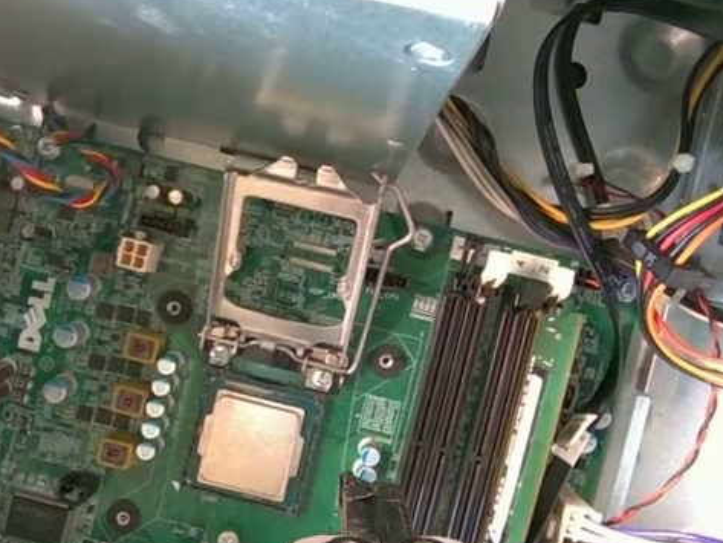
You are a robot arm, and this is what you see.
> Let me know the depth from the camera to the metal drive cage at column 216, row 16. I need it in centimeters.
Somewhere near 8.4 cm.
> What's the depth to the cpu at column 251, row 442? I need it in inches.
Looks like 7.8 in.
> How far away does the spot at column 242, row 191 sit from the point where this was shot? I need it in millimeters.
Looks like 181 mm.
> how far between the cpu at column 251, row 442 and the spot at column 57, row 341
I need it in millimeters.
Close to 75 mm.
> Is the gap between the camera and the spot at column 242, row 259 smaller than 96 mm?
No.
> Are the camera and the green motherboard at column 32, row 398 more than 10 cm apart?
Yes.
